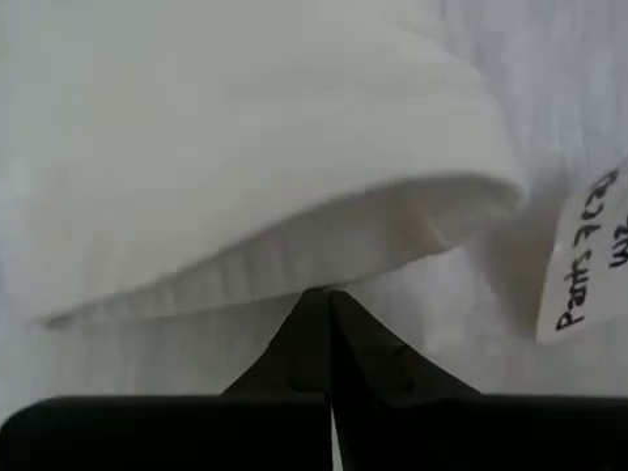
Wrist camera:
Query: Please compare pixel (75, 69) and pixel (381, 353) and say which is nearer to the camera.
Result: The closer one is pixel (381, 353).
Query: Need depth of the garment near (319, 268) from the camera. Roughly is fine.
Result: Roughly 113mm.
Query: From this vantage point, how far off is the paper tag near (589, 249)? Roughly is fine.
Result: Approximately 104mm.
